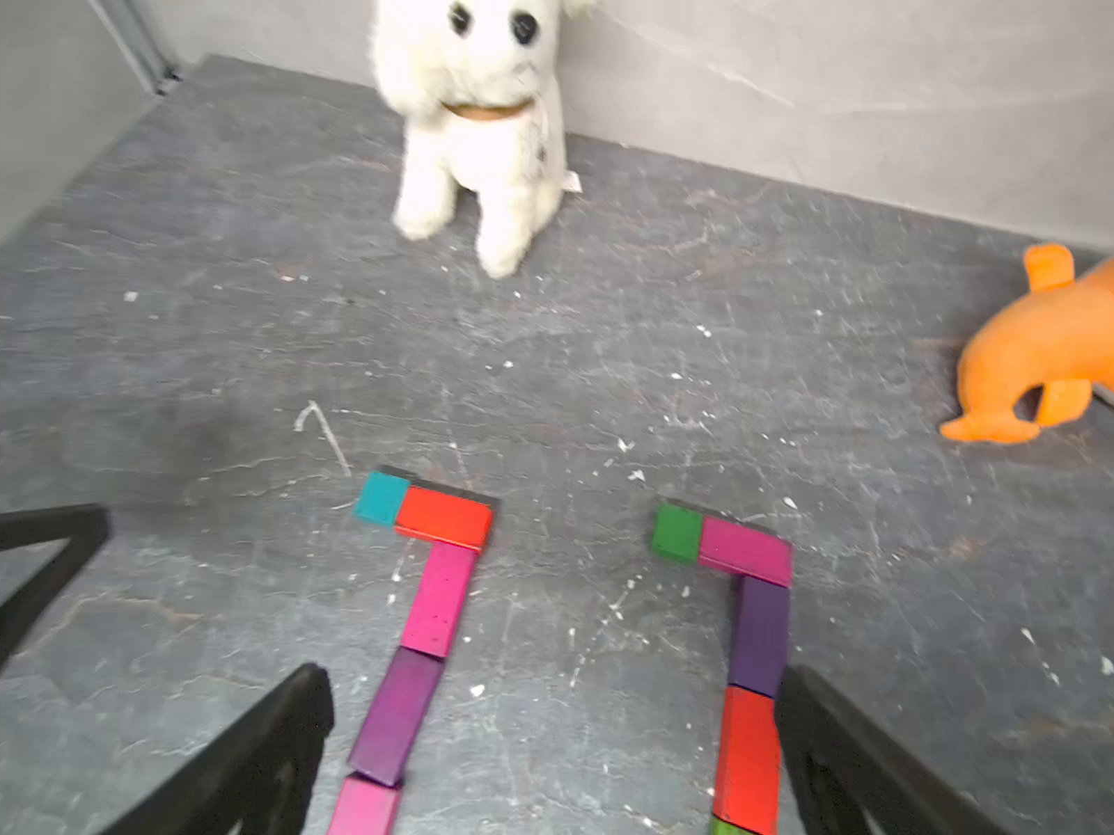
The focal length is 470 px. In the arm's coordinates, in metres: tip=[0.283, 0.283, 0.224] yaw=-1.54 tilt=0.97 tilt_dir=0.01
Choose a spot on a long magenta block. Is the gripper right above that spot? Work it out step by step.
Long magenta block: pixel (365, 807)
Where the gripper would land: (552, 694)
Error right in the image ~ -0.099 m
Error up in the image ~ -0.050 m
Image right, in the arm's axes = (cos(yaw), sin(yaw)) = (cos(-1.54), sin(-1.54)) = (0.031, -1.000)
Image up, in the arm's axes = (-sin(yaw), cos(yaw)) = (1.000, 0.031)
Move = error right * image right + error up * image up = -0.099 * (0.031, -1.000) + (-0.050) * (1.000, 0.031) = (-0.053, 0.097) m
Target = tip + move = (0.283, 0.283) + (-0.053, 0.097) = (0.230, 0.380) m
Length of the move = sqrt((-0.053)**2 + 0.097**2) = 0.111 m
Lined up (within 0.02 m)? 0.111 >= 0.02, so no
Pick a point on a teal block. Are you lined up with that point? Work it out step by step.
Teal block: pixel (383, 491)
Where the gripper would land: (552, 694)
Error right in the image ~ -0.116 m
Error up in the image ~ 0.112 m
Image right, in the arm's axes = (cos(yaw), sin(yaw)) = (cos(-1.54), sin(-1.54)) = (0.031, -1.000)
Image up, in the arm's axes = (-sin(yaw), cos(yaw)) = (1.000, 0.031)
Move = error right * image right + error up * image up = -0.116 * (0.031, -1.000) + 0.112 * (1.000, 0.031) = (0.108, 0.119) m
Target = tip + move = (0.283, 0.283) + (0.108, 0.119) = (0.391, 0.402) m
Length of the move = sqrt(0.108**2 + 0.119**2) = 0.161 m
Lined up (within 0.02 m)? 0.161 >= 0.02, so no
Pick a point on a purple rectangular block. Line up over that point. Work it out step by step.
Purple rectangular block: pixel (759, 648)
Where the gripper would land: (552, 694)
Error right in the image ~ 0.126 m
Error up in the image ~ 0.024 m
Image right, in the arm's axes = (cos(yaw), sin(yaw)) = (cos(-1.54), sin(-1.54)) = (0.031, -1.000)
Image up, in the arm's axes = (-sin(yaw), cos(yaw)) = (1.000, 0.031)
Move = error right * image right + error up * image up = 0.126 * (0.031, -1.000) + 0.024 * (1.000, 0.031) = (0.028, -0.125) m
Target = tip + move = (0.283, 0.283) + (0.028, -0.125) = (0.311, 0.158) m
Length of the move = sqrt(0.028**2 + (-0.125)**2) = 0.128 m
Lined up to begin with (within 0.02 m)? 0.128 >= 0.02, so no
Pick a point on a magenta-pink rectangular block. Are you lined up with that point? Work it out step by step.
Magenta-pink rectangular block: pixel (434, 616)
Where the gripper would land: (552, 694)
Error right in the image ~ -0.073 m
Error up in the image ~ 0.039 m
Image right, in the arm's axes = (cos(yaw), sin(yaw)) = (cos(-1.54), sin(-1.54)) = (0.031, -1.000)
Image up, in the arm's axes = (-sin(yaw), cos(yaw)) = (1.000, 0.031)
Move = error right * image right + error up * image up = -0.073 * (0.031, -1.000) + 0.039 * (1.000, 0.031) = (0.037, 0.074) m
Target = tip + move = (0.283, 0.283) + (0.037, 0.074) = (0.320, 0.357) m
Length of the move = sqrt(0.037**2 + 0.074**2) = 0.083 m
Lined up (within 0.02 m)? 0.083 >= 0.02, so no
